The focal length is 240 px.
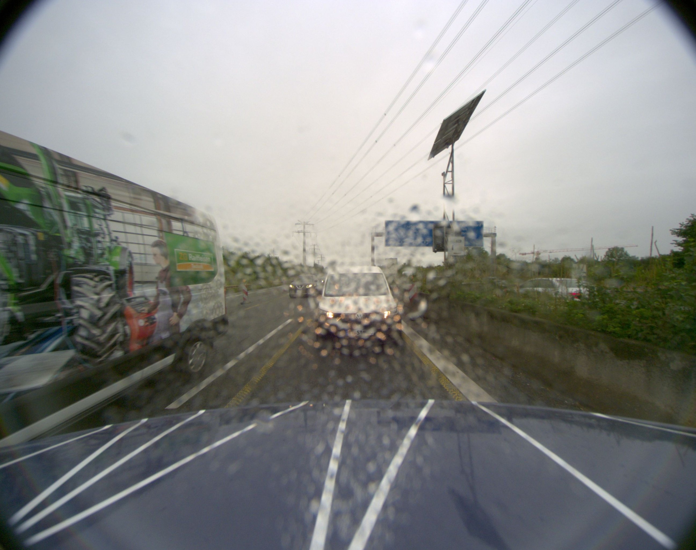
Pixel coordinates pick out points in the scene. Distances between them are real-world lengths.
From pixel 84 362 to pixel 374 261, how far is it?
3856 centimetres

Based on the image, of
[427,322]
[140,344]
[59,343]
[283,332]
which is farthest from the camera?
[427,322]

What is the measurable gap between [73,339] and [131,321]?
0.57 m

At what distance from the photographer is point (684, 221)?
2632 centimetres

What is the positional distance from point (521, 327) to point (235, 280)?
37382 millimetres

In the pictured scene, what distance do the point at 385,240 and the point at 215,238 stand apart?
120 ft

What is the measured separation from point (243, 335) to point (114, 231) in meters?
5.18

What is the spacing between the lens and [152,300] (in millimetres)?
2931

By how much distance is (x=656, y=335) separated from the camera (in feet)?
7.27

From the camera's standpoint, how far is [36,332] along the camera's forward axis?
1837 mm

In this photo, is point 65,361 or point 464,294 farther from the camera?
point 464,294

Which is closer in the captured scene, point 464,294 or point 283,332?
point 464,294

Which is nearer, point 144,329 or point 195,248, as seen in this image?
point 144,329

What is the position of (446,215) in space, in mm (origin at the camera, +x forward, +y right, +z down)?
(9428, 3754, -2411)

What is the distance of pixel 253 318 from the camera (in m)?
9.88

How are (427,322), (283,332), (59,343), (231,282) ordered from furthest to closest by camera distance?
1. (231,282)
2. (427,322)
3. (283,332)
4. (59,343)

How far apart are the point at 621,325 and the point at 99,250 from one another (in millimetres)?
5572

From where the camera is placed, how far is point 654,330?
2378mm

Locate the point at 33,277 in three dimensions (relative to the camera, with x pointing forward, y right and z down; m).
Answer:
(1.83, -2.36, -0.01)

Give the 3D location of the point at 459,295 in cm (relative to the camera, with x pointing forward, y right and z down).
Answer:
(646, 291, 46)

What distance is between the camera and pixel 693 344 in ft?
6.20

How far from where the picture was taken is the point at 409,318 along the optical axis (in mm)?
8233

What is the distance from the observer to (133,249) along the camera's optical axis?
8.99ft
